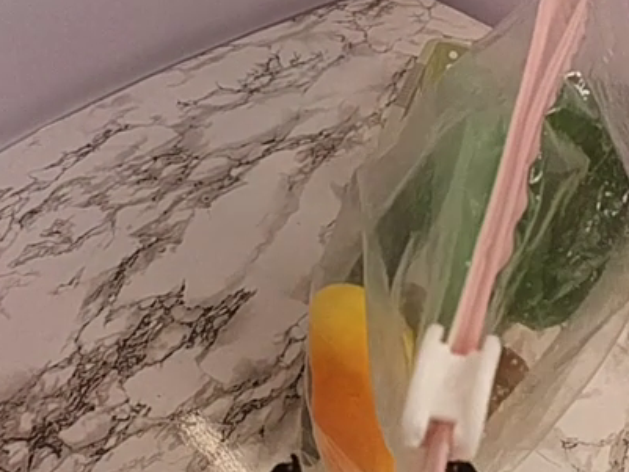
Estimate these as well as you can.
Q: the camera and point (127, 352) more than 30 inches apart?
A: no
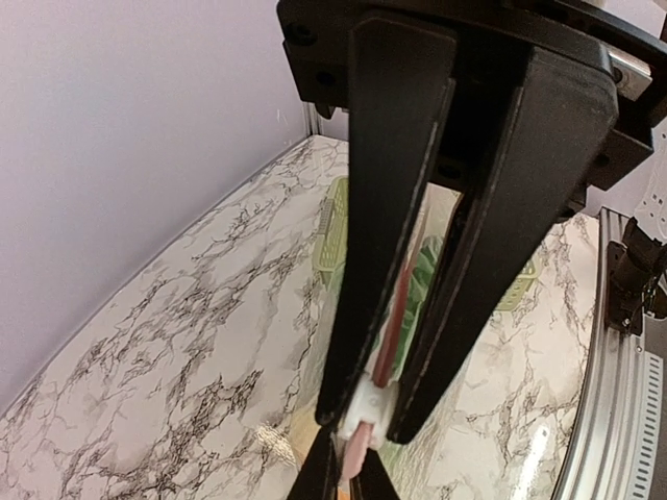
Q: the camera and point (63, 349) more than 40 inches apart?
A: no
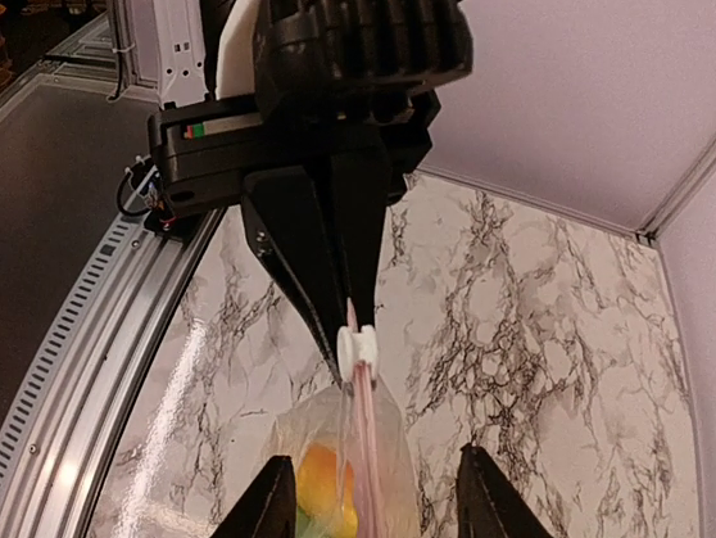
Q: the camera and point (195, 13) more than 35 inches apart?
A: no
